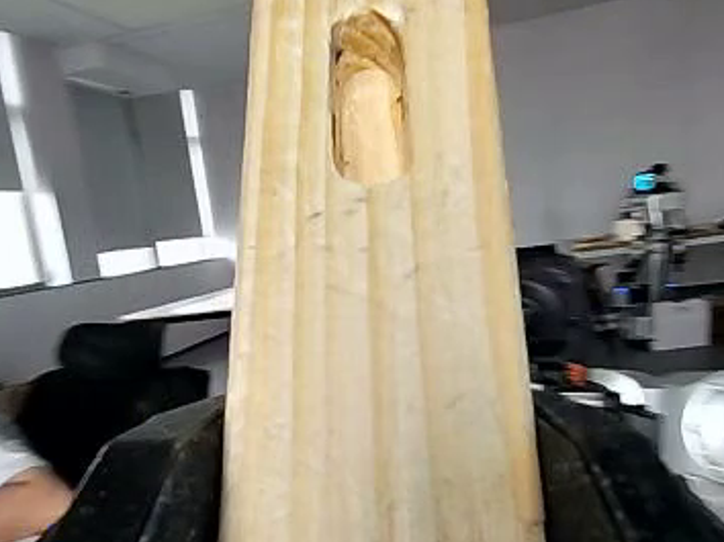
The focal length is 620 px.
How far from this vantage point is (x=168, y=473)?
6.3cm

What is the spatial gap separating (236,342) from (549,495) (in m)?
0.043

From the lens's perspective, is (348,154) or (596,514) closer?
(596,514)

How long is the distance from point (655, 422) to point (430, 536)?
0.938 ft

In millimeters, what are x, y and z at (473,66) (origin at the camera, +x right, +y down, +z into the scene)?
(16, -29, 94)

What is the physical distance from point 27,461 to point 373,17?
3.210ft

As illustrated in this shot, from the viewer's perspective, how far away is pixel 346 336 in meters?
0.077

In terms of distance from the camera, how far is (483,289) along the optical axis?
78mm

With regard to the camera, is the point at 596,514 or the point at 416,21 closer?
the point at 596,514

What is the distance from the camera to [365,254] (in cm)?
8.2

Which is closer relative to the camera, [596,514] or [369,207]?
[596,514]

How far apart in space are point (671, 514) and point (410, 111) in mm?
61

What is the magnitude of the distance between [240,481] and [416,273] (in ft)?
0.112

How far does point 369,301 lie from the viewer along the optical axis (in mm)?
79

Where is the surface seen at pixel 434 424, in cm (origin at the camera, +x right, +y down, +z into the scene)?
(0.9, 1.8, 7.2)

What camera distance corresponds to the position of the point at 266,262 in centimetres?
8.2

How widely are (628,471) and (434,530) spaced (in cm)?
2.2

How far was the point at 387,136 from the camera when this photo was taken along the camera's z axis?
0.090 metres

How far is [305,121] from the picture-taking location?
0.302 ft

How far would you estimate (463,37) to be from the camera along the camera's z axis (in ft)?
0.317

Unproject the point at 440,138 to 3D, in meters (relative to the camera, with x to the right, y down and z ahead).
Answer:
(0.011, -0.018, 0.088)
